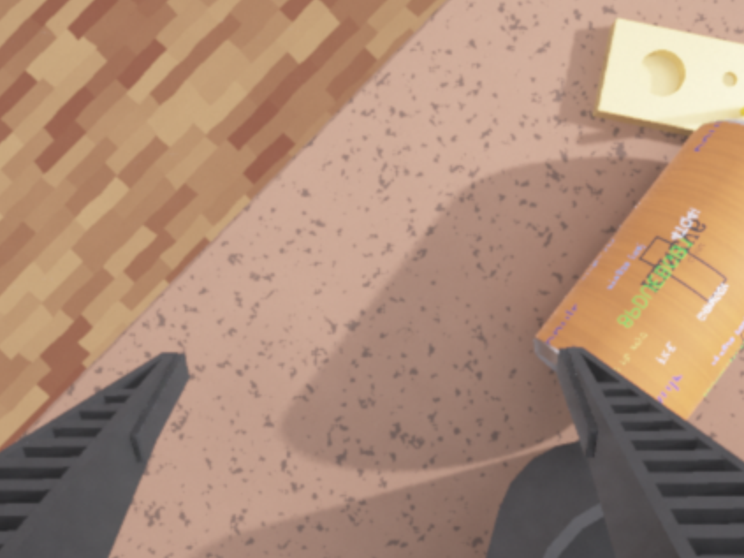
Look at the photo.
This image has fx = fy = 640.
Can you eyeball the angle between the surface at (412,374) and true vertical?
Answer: 90 degrees
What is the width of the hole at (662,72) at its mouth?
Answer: 0.02 metres
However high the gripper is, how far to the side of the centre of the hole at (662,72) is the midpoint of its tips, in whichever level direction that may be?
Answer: 0.17 metres
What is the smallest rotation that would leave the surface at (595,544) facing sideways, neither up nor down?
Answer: 90 degrees
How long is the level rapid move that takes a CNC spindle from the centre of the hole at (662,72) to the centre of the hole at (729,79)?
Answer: 0.03 metres
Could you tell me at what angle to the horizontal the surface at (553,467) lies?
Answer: 90 degrees
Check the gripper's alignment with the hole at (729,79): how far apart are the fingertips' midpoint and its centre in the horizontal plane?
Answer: 0.19 metres
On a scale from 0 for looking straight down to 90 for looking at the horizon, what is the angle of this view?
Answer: 3 degrees
